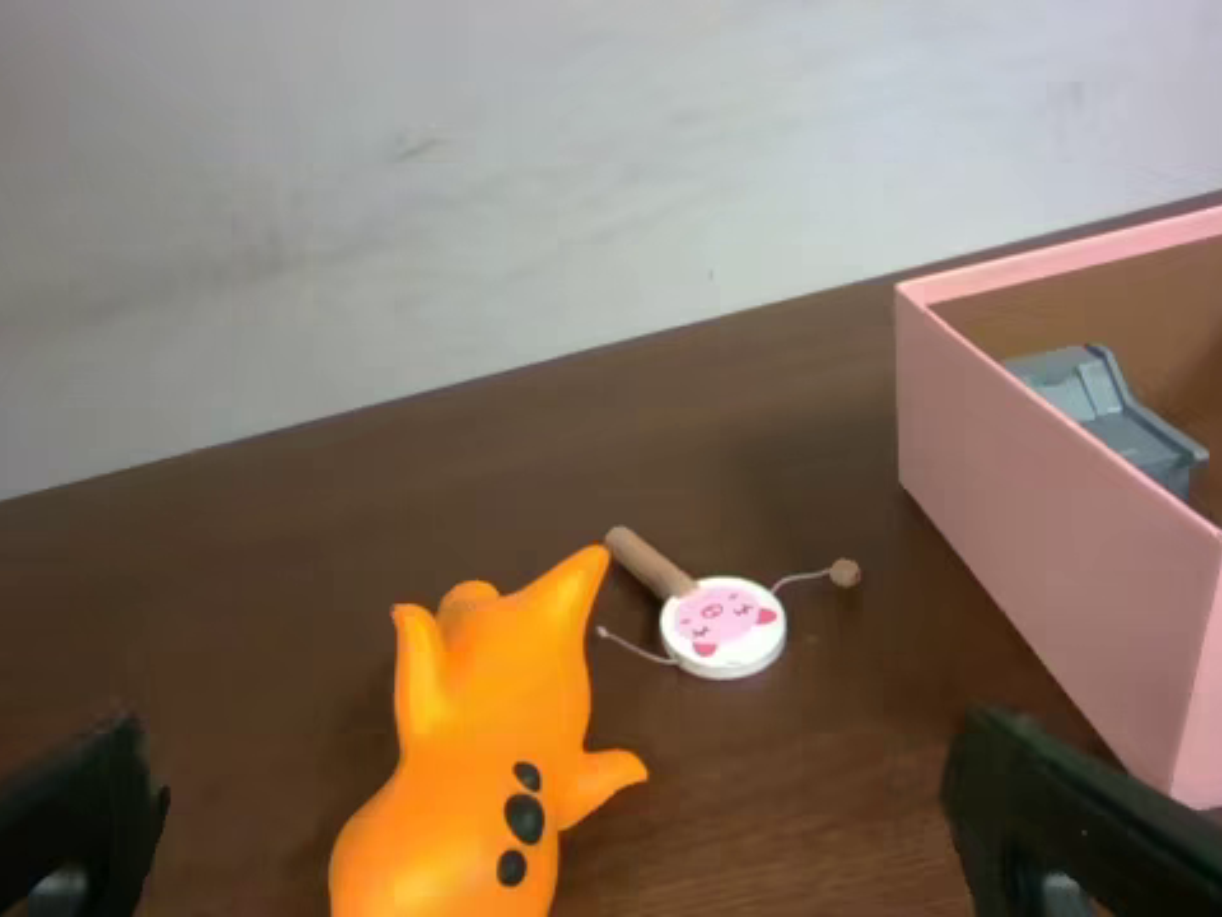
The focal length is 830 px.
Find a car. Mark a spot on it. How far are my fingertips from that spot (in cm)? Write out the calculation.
Where the fingertips would meet: pixel (553, 753), depth: about 9.5 cm
Car: pixel (1108, 416), depth: about 29.1 cm
Forward = object depth - fingertip depth = 29.1 - 9.5 = 19.6 cm
Right of the fingertips: about 19.5 cm
Down from the fingertips: about -4.9 cm
Straight-line distance = sqrt(forward^2 + right^2 + down^2) = sqrt(19.6^2 + 19.5^2 + (-4.9)^2) = 28.1 cm
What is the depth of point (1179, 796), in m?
0.233
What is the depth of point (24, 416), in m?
0.615
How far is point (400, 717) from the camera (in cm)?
25.9
